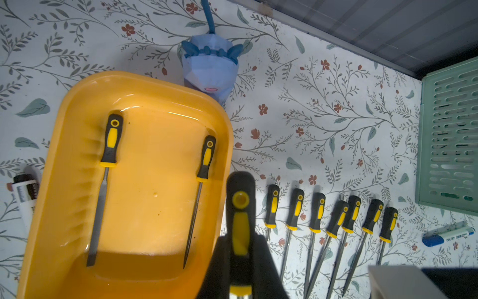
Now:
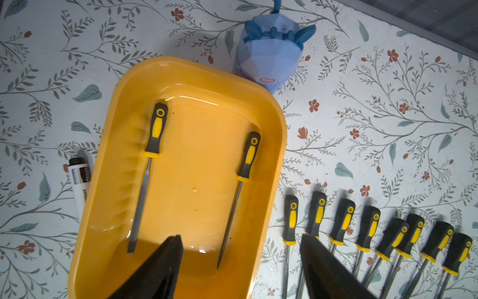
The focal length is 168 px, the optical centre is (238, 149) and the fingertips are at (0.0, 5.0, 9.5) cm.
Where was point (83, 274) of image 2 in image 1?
[32, 294]
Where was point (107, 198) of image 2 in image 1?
[59, 213]
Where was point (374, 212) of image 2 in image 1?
[320, 197]
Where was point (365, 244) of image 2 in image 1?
[315, 226]
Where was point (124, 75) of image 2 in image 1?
[71, 89]
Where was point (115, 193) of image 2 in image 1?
[69, 206]
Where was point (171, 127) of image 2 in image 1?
[128, 136]
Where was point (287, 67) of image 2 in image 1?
[225, 78]
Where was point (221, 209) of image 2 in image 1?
[184, 210]
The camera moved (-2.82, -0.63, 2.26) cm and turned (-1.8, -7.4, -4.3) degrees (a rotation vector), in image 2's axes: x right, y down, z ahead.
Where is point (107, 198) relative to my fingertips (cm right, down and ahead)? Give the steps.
Same point in image 1: (59, 213)
Lens distortion: small, but non-square pixels can throw off triangulation
Estimated depth ≈ 16.2 cm
Right of the camera ≈ -12.7 cm
Down from the camera ≈ 4.5 cm
Offset = (right, down, depth) - fingertips = (-12.7, 4.5, 16.2) - (0.0, 5.0, 9.5) = (-12.7, -0.5, 6.7) cm
Between the fingers? no
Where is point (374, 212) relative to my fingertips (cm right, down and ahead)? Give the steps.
Same point in image 1: (320, 197)
Lens distortion: small
Corrected for the turn = (320, 197) rotated by (1.8, 7.4, 4.3) degrees = (344, 202)
Shift in x = 344 - 374 = -30 px
Pixels from centre = 344 - 238 = 106 px
Depth = (focal length * move right - pixels from centre * move ahead) / shift = (168 * (-2.82) - 106 * 2.26) / (-30) = (-473.76 - 239.56) / (-30) = -713.32 / (-30) = 23.8 cm
Right of the camera ≈ 19.3 cm
Down from the camera ≈ 8.4 cm
Offset = (right, down, depth) - fingertips = (19.3, 8.4, 23.8) - (0.0, 5.0, 9.5) = (19.3, 3.4, 14.3) cm
Between the fingers? no
